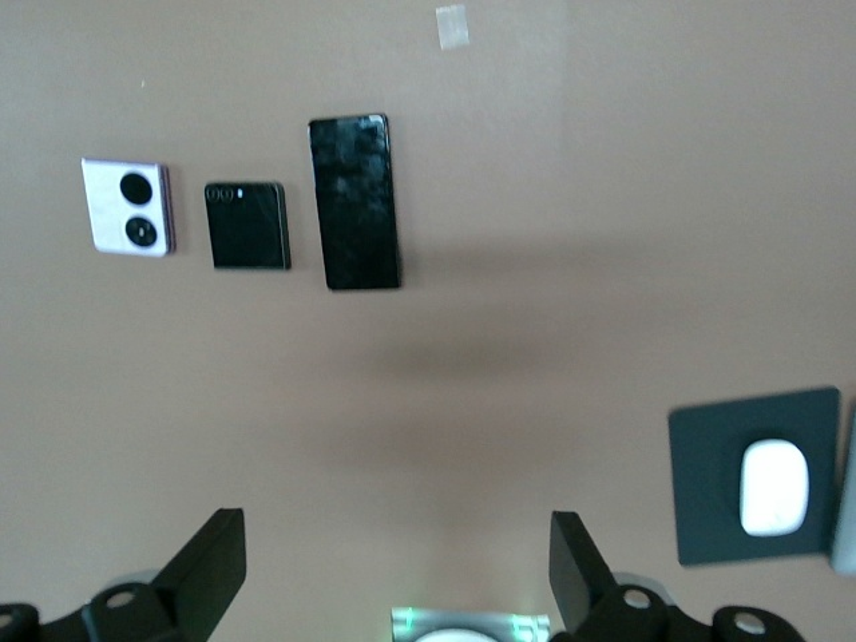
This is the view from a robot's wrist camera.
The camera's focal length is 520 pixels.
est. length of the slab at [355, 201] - 15.4 centimeters.
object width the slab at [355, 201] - 7.1 centimeters.
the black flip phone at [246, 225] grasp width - 7.5 centimeters.
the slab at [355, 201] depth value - 47.3 centimeters.
